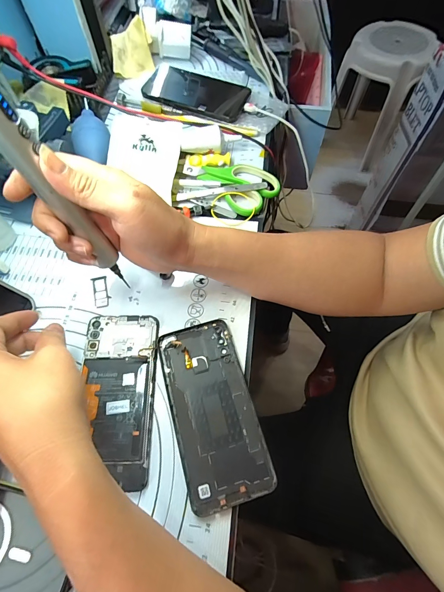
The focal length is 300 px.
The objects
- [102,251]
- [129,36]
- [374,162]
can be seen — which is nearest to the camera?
[102,251]

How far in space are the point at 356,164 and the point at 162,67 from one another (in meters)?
1.21

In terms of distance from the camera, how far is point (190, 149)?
396 millimetres

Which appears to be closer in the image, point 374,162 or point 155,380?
point 155,380

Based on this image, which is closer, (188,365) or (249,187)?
(188,365)

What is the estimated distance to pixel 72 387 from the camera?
19.9cm

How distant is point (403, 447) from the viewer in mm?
287

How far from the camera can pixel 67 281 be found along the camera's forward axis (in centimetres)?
33.9

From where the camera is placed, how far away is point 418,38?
45.02 inches

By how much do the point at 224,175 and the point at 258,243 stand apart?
156 millimetres

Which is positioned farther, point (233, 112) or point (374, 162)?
point (374, 162)

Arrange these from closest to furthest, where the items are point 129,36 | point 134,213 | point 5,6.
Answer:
point 134,213 → point 5,6 → point 129,36

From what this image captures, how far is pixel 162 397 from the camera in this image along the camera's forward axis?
11.09 inches

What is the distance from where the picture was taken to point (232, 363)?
11.69 inches

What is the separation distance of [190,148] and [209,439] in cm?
34.4

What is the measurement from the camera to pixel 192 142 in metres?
0.40

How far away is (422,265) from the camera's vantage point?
0.933 feet

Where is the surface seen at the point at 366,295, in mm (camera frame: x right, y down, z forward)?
(152, -1, 320)

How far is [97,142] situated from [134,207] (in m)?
0.22

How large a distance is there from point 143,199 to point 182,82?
1.986 ft

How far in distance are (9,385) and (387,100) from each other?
148.8cm

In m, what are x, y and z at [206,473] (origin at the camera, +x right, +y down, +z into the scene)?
(-0.013, 0.150, 0.258)

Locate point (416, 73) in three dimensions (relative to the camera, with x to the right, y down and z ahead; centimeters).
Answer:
(69.8, -79.9, 109.1)
